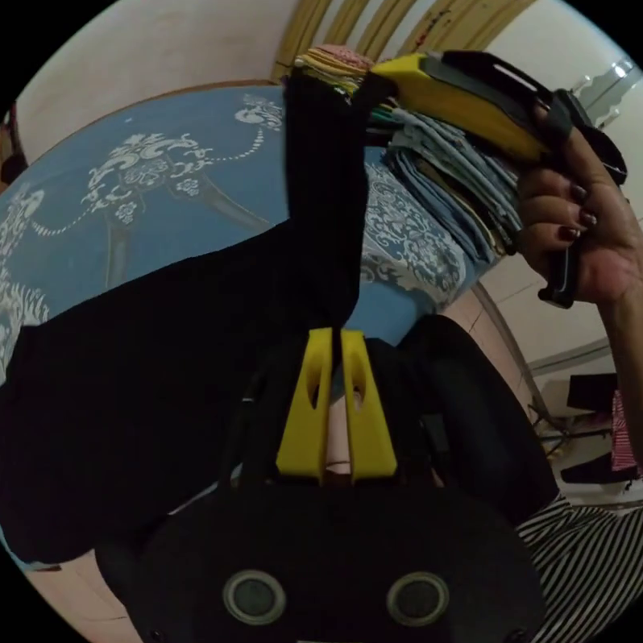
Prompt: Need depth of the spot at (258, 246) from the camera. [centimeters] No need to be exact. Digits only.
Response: 36

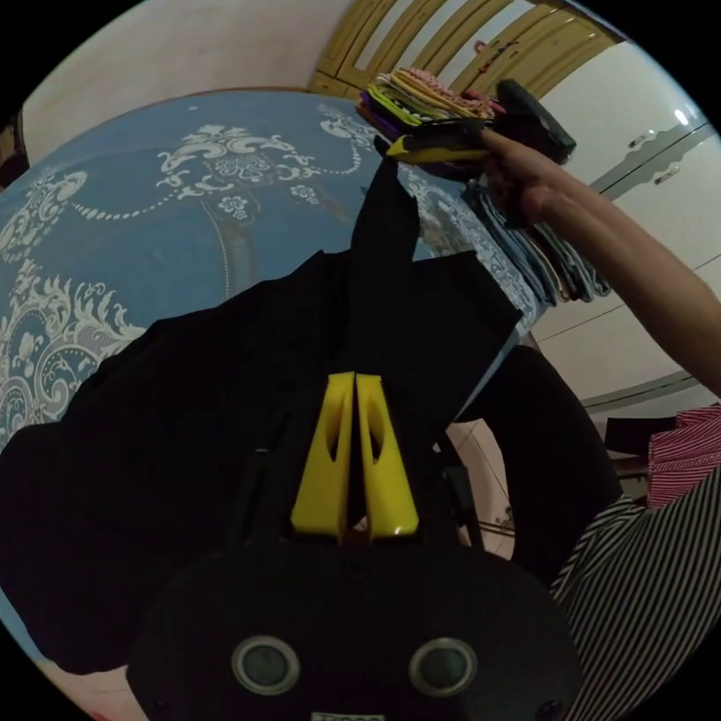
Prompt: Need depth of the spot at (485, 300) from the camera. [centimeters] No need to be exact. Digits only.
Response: 49

